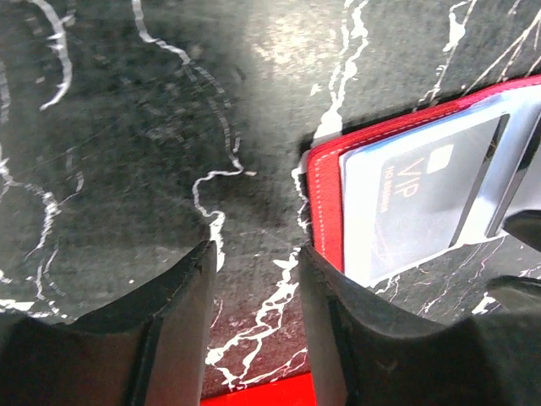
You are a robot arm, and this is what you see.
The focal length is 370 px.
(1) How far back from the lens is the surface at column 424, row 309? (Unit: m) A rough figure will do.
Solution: ~0.27 m
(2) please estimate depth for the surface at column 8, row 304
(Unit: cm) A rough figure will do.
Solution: ~14 cm
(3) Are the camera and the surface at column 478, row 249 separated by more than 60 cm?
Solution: no
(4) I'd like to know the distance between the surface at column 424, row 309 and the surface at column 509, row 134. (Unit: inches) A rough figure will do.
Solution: ~7 in
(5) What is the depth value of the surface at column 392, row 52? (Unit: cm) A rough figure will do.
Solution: ~11 cm
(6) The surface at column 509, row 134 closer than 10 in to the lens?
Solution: yes
